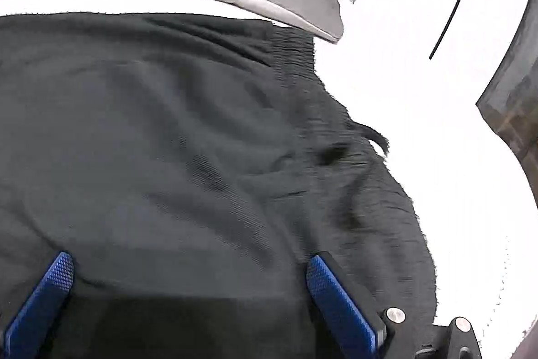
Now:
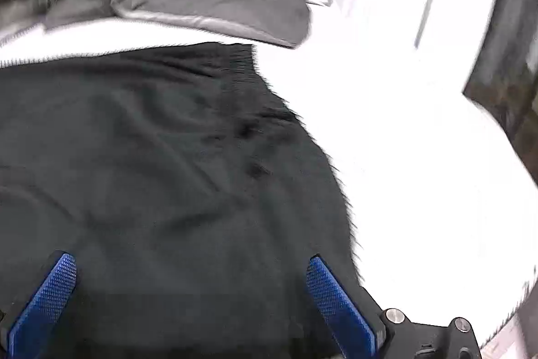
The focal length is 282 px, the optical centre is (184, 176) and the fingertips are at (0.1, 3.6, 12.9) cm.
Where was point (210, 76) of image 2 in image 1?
[261, 62]
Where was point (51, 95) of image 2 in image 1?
[54, 57]
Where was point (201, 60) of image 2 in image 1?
[248, 40]
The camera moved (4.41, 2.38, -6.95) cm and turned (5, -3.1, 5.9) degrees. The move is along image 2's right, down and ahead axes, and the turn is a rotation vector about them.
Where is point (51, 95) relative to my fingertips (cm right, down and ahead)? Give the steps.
In image 1: (54, 57)
Lens distortion: too large to triangulate
Depth ≈ 26.7 cm
Right of the camera ≈ -14.2 cm
Down from the camera ≈ -8.7 cm
Offset = (right, down, depth) − fingertips = (-14.2, -8.7, 26.7) − (0.1, 3.6, 12.9) = (-14.3, -12.3, 13.8) cm
Between the fingers? no
